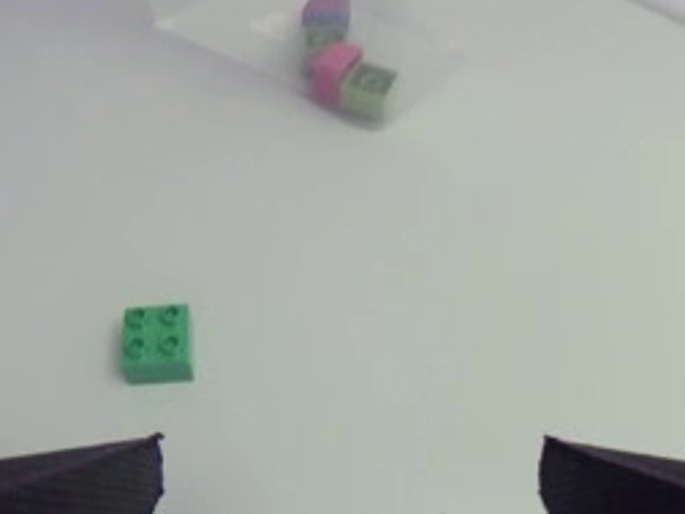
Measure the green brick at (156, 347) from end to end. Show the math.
Physical size ≈ 3.4 cm
Opposite edges: (156, 308), (156, 382)
Size in the image = 382 - 308 = 74 px
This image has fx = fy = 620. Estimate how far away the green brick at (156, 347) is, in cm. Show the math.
Distance = focal length * physical size / size in the image = 620 * 3.4 / 74 = 28.5 cm
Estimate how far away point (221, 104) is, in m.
0.404
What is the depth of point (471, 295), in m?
0.327
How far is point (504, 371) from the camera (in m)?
0.300
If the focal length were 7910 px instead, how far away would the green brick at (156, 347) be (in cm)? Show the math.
Distance = focal length * physical size / size in the image = 7910 * 3.4 / 74 = 363.4 cm
